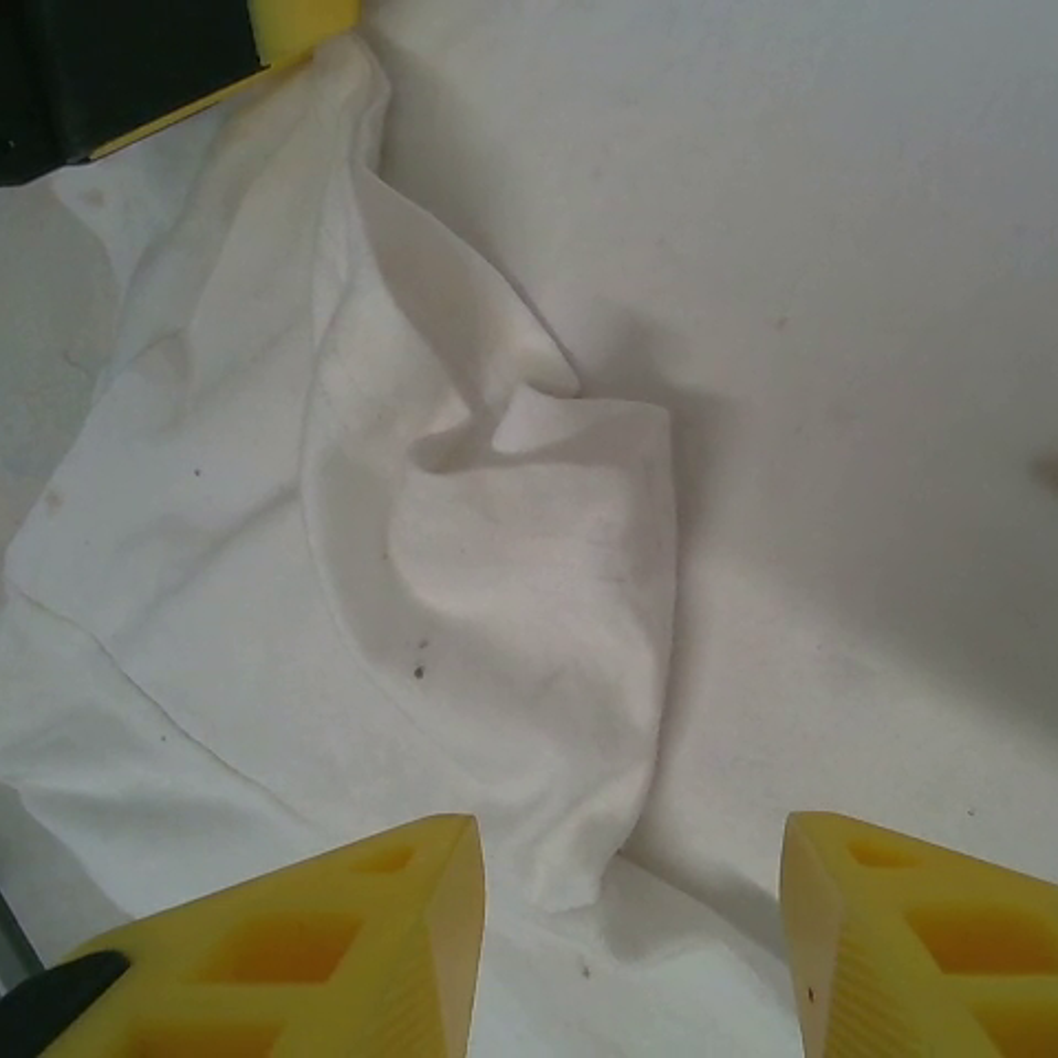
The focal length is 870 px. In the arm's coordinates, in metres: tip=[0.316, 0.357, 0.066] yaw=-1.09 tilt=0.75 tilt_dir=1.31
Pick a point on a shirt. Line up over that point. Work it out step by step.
Shirt: pixel (470, 574)
Spot straight below the gripper: (812, 761)
Error right in the image ≈ -0.060 m
Error up in the image ≈ 0.029 m
Image right, in the arm's axes = (cos(yaw), sin(yaw)) = (cos(-1.09), sin(-1.09)) = (0.462, -0.887)
Image up, in the arm's axes = (-sin(yaw), cos(yaw)) = (0.887, 0.462)
Move = error right · image right + error up · image up = -0.060 · (0.462, -0.887) + 0.029 · (0.887, 0.462) = (-0.002, 0.067) m
Goal = tip + move = (0.316, 0.357) + (-0.002, 0.067) = (0.314, 0.424) m
Length of the move = √((-0.002)² + 0.067²) = 0.067 m
Already lined up (within 0.02 m)? 0.067 ≥ 0.02, so no
